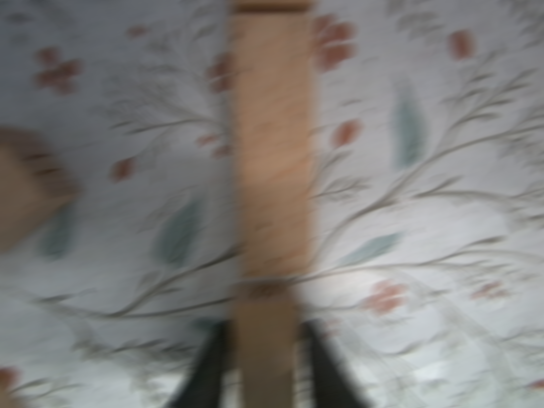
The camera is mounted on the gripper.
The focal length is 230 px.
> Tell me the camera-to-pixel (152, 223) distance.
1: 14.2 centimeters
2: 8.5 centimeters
2
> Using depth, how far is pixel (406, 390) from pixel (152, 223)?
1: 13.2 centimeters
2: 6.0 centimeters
1
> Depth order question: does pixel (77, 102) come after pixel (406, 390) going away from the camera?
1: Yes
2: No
2
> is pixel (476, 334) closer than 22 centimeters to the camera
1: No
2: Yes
2
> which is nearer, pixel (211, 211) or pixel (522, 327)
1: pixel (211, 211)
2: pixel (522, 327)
1
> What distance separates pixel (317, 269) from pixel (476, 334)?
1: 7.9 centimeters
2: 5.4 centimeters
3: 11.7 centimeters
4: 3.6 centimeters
1
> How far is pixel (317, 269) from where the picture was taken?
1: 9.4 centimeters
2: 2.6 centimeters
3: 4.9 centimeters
1
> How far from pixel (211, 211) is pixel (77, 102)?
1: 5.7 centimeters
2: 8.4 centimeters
1
